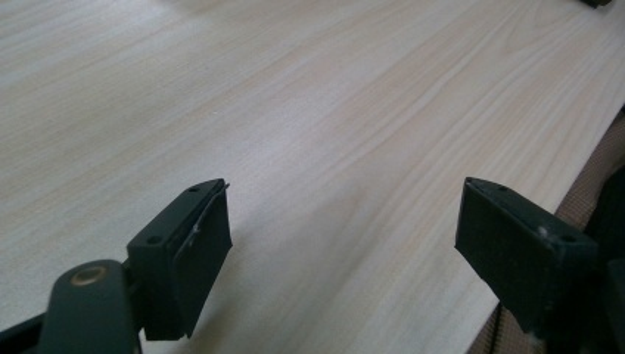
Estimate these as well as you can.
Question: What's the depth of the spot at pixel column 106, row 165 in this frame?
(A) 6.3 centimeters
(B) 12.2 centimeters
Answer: B

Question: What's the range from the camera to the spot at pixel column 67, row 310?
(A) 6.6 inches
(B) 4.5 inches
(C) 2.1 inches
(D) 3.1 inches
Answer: C

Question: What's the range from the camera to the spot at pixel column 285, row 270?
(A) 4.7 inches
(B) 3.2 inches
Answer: A

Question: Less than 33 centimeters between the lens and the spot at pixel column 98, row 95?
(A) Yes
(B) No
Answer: A

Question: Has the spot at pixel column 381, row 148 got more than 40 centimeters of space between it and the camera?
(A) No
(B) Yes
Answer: A

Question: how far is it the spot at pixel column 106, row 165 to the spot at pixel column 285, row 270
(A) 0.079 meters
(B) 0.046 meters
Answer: A

